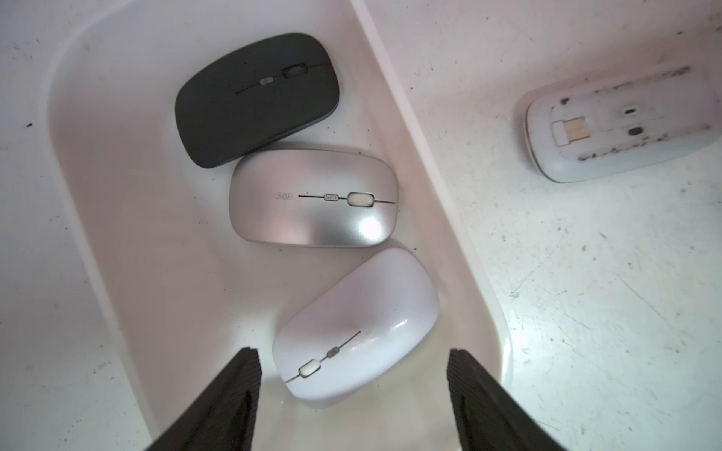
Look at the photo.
which is closer to the gripper fingertips, the black mouse at x=258, y=98 or the upturned white mouse at x=625, y=128?
1. the black mouse 2. the upturned white mouse
1.
if the gripper shifts left, is it moving away from the silver mouse at x=313, y=199?
1. No 2. Yes
1.
Is the silver mouse at x=313, y=199 located up or down from the black mouse at x=258, y=98, as seen in the picture?
1. down 2. up
1.
Does a 20 cm forward stroke of the gripper leave the fingertips short of the silver mouse at x=313, y=199?
1. Yes 2. No
2.
